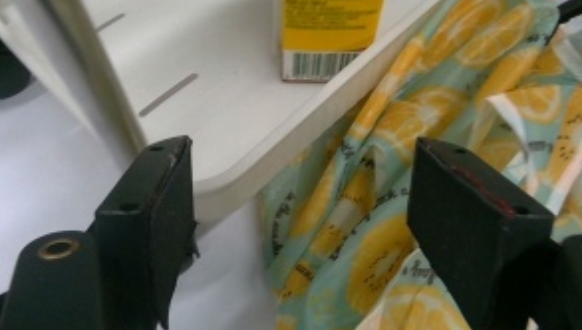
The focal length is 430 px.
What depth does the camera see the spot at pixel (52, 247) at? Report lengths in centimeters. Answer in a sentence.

The z-distance from the camera to the spot at pixel (52, 247) is 6.6 cm.

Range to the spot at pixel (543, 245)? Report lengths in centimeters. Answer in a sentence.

The distance from the camera to the spot at pixel (543, 245) is 7.4 cm.

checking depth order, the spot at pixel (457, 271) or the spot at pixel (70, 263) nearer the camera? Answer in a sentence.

Looking at the spot at pixel (457, 271) and the spot at pixel (70, 263), what sits nearer the lens is the spot at pixel (70, 263).

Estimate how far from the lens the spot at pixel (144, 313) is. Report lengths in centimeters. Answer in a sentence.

The z-distance from the camera to the spot at pixel (144, 313) is 7.2 cm.

